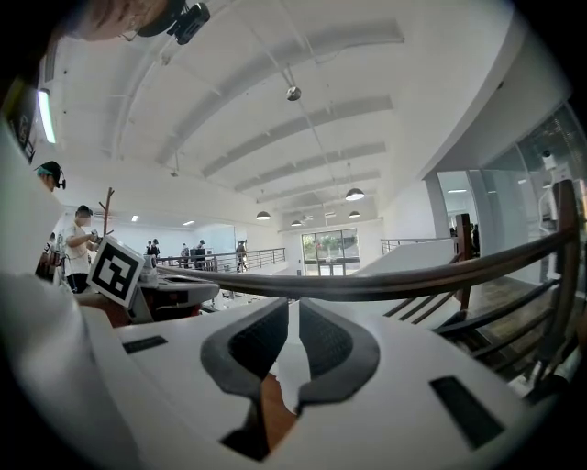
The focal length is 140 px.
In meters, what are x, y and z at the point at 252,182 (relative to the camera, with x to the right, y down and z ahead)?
(-1.631, -1.900, 5.229)

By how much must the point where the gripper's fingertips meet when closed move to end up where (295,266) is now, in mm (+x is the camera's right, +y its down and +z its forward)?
(121, 1760, 6496)

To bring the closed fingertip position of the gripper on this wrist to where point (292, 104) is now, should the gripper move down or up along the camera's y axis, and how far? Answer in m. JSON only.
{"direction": "up", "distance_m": 2.639}

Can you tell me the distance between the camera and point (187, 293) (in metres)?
0.158

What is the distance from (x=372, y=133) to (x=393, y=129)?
1.905 feet

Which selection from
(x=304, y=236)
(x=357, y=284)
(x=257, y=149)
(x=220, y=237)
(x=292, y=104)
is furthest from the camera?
(x=304, y=236)

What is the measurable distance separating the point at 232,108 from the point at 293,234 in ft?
18.151

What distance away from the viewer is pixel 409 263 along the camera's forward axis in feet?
4.869

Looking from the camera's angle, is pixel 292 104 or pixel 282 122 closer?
pixel 292 104

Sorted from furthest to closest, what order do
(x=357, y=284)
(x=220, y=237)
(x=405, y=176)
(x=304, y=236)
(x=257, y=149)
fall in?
(x=304, y=236), (x=220, y=237), (x=257, y=149), (x=405, y=176), (x=357, y=284)

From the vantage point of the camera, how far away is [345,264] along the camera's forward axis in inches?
236.24

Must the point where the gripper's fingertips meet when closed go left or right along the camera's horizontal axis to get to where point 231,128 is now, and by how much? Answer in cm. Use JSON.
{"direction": "left", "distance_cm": 144.7}

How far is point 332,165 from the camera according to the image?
14.389 feet

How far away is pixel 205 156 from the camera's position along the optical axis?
342.7 cm

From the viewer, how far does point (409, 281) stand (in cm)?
32.1

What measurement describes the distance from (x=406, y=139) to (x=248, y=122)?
3457mm

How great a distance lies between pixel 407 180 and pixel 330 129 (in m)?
2.247

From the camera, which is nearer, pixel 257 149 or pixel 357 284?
pixel 357 284

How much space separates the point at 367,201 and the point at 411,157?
3779 millimetres

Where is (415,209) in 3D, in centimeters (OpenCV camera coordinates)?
(300.9, -49.3, 273.6)

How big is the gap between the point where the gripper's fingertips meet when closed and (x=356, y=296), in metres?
0.372

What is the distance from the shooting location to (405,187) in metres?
2.891

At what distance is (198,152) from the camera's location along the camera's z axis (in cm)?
317.7

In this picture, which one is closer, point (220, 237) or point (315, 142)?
point (315, 142)

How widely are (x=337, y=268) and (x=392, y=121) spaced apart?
578.7 cm

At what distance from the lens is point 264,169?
183.65 inches

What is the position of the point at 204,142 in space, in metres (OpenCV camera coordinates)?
(-2.307, -2.269, 2.872)
